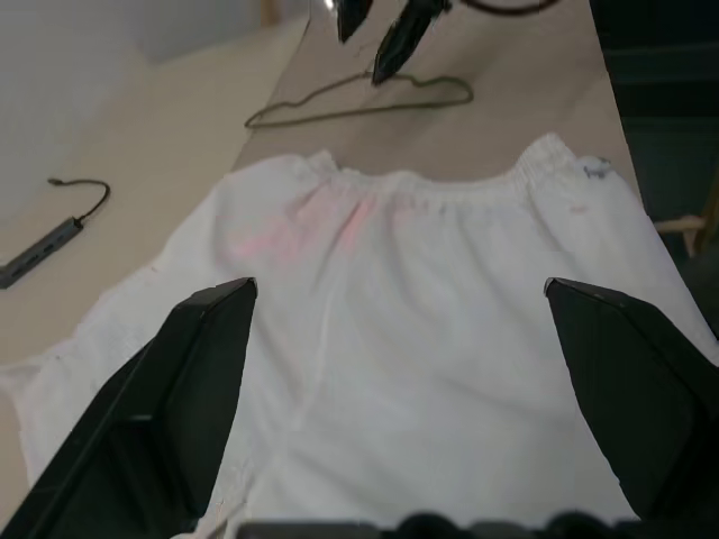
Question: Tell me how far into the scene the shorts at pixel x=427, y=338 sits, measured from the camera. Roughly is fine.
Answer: roughly 26 centimeters

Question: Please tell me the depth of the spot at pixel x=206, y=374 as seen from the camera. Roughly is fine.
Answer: roughly 7 centimeters

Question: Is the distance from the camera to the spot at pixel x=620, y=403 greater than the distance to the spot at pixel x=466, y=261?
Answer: no

